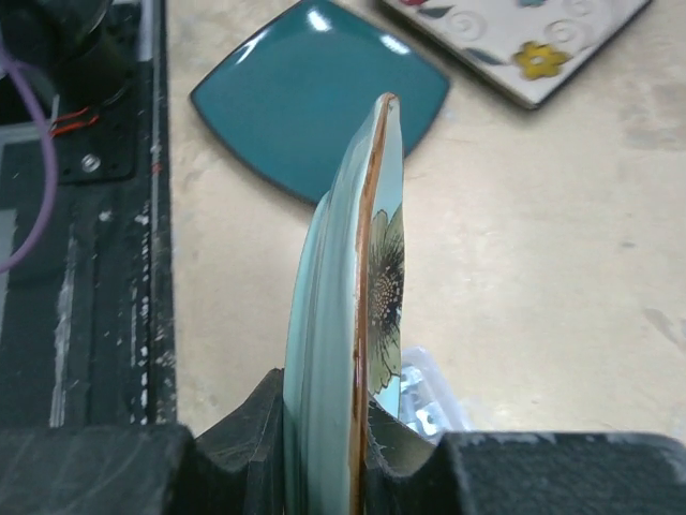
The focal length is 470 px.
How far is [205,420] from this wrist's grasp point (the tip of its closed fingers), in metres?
0.22

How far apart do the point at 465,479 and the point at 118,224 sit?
400 millimetres

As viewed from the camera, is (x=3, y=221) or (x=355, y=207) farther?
(x=3, y=221)

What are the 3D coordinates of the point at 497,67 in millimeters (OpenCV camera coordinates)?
(140, -173, 429)

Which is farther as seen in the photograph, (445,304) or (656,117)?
(656,117)

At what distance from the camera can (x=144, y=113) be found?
1.370ft

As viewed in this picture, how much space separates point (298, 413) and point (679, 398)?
35.9 centimetres

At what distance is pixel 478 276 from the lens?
1.227 ft

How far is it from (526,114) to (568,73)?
0.158 feet

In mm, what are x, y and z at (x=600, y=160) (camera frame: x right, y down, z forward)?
(225, -85, 415)

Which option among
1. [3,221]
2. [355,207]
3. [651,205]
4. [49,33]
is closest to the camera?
[355,207]

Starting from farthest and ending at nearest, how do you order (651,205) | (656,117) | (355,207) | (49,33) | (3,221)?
(656,117) → (651,205) → (3,221) → (49,33) → (355,207)

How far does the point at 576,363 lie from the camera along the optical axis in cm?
35.1

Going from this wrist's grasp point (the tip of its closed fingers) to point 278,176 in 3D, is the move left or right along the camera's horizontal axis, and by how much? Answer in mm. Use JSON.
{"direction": "left", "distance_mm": 45}

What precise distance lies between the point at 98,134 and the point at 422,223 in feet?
0.97

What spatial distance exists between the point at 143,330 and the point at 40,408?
0.287 feet

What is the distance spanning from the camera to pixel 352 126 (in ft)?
1.31

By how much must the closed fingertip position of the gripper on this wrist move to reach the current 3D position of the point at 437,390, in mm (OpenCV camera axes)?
(77, 59, 195)

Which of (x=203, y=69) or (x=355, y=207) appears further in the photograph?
(x=203, y=69)

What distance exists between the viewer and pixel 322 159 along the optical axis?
38.5 cm

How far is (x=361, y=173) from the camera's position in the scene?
10.5 cm

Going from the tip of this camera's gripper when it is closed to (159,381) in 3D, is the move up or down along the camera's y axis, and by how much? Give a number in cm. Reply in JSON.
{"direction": "down", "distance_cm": 5.4}

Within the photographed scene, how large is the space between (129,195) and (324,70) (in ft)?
0.67

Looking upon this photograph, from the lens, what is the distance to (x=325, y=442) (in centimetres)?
9.0

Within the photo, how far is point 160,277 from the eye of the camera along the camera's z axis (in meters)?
0.37

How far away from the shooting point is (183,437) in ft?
0.11

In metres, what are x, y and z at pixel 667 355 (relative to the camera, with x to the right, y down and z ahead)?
(0.243, 0.074, 0.355)
